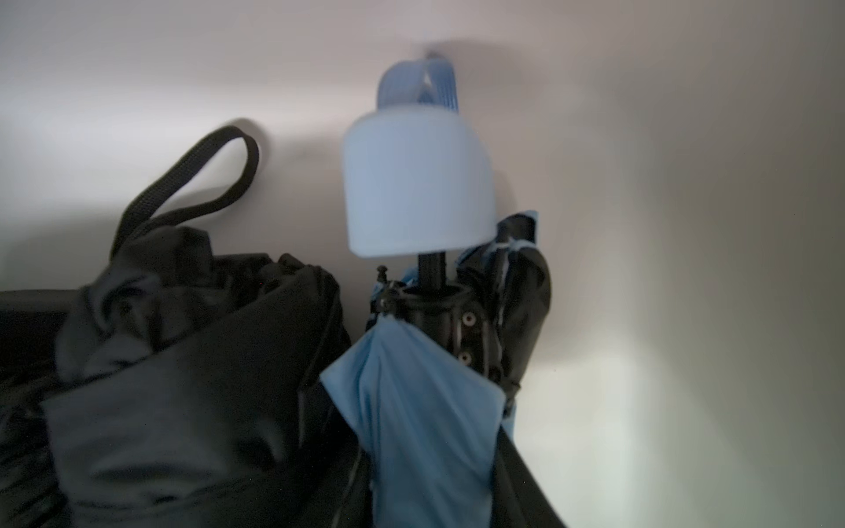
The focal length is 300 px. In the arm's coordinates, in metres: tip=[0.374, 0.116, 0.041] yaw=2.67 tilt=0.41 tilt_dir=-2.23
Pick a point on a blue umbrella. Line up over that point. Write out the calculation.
Blue umbrella: pixel (412, 410)
Going straight down, the gripper lands at: (425, 429)
Error right in the image: about -0.006 m
Error up in the image: about 0.021 m
Image right, in the arm's axes = (cos(yaw), sin(yaw)) = (cos(2.67), sin(2.67)) = (-0.891, 0.454)
Image up, in the arm's axes = (-sin(yaw), cos(yaw)) = (-0.454, -0.891)
Move = error right * image right + error up * image up = -0.006 * (-0.891, 0.454) + 0.021 * (-0.454, -0.891) = (-0.004, -0.021) m
Goal = tip + move = (0.374, 0.116) + (-0.004, -0.021) = (0.370, 0.095) m
Distance to move = sqrt((-0.004)^2 + (-0.021)^2) = 0.021 m
Lined up before the move (within 0.02 m)? 0.021 >= 0.02, so no
